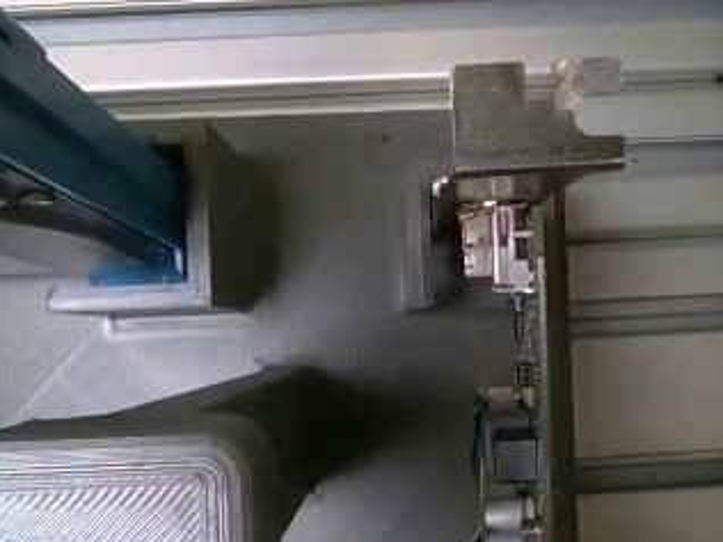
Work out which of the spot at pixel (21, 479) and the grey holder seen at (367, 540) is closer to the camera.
The spot at pixel (21, 479).
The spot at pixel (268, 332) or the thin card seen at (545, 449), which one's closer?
The thin card seen at (545, 449).
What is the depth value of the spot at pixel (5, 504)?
About 3.1 inches.
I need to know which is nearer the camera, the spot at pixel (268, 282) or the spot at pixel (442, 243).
The spot at pixel (442, 243).
